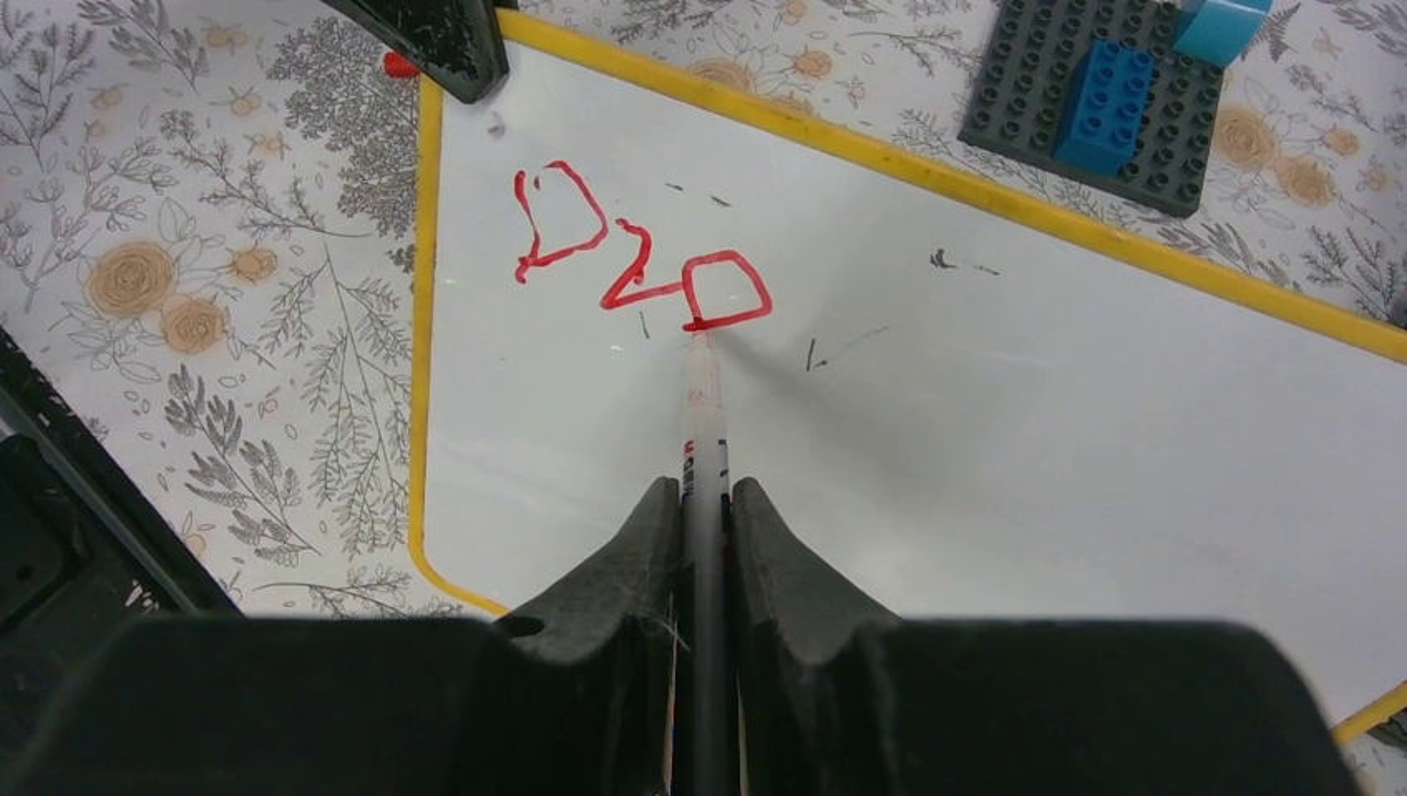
Input: If the box drawn around the marker seen at <705, 446> is expanded until it covers the dark grey studded baseplate seen at <1009, 95> too, which vertical edge of the box stays where it was, the right or left one?
Output: Left.
Input: After a horizontal flip of the image, would the dark grey studded baseplate seen at <1009, 95> sit on the right side of the red looped stroke seen at <725, 256>?
Output: No.
Input: Comparing closeness to the camera, which of these claims is a mistake: the dark grey studded baseplate seen at <1009, 95> is nearer or the red looped stroke seen at <725, 256> is nearer?
Output: The dark grey studded baseplate is nearer.
